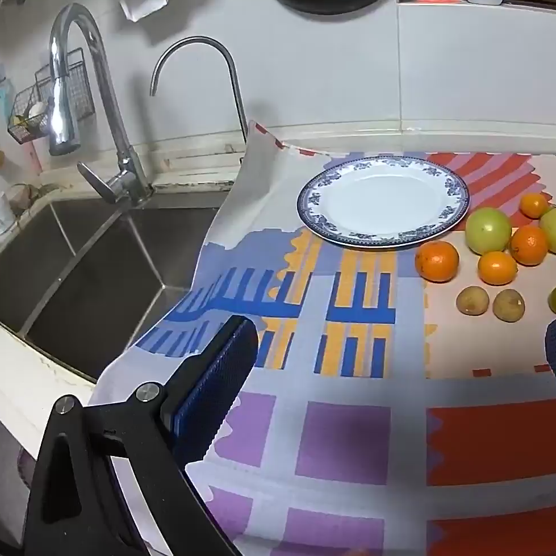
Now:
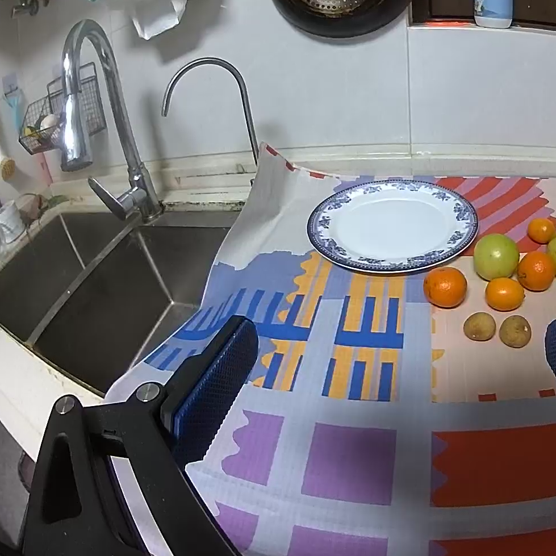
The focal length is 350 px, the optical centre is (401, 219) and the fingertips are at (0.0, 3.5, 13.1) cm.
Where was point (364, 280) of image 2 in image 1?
[355, 256]
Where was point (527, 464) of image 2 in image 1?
[524, 441]
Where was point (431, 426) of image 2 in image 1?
[425, 403]
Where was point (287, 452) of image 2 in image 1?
[280, 432]
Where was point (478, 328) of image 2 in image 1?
[471, 302]
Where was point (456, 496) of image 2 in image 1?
[452, 475]
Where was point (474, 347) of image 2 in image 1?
[467, 322]
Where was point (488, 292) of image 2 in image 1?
[480, 266]
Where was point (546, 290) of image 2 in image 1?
[539, 264]
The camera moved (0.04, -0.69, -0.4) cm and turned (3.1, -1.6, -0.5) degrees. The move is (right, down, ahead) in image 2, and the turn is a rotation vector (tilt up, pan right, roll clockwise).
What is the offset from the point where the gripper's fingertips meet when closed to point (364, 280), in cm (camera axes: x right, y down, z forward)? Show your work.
In image 1: (355, 256)
Lens distortion: small
With the camera's turn undone = (355, 256) rotated by (-3.1, 1.6, 0.5) degrees = (364, 275)
Shift in y = 275 - 280 = -5 px, too small to triangulate
Depth by eye: about 37.0 cm
Right of the camera: about -3.9 cm
Down from the camera: about 6.6 cm
Offset = (right, down, depth) - fingertips = (-3.9, 6.6, 37.0) - (0.0, 3.5, 13.1) = (-3.9, 3.1, 23.9) cm
Between the fingers? no
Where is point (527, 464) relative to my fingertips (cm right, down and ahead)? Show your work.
In image 1: (524, 441)
Lens distortion: too large to triangulate
Depth by eye: about 19.0 cm
Right of the camera: about 8.9 cm
Down from the camera: about 17.3 cm
Offset = (right, down, depth) - fingertips = (8.9, 17.3, 19.0) - (0.0, 3.5, 13.1) = (8.9, 13.8, 5.9) cm
Between the fingers? no
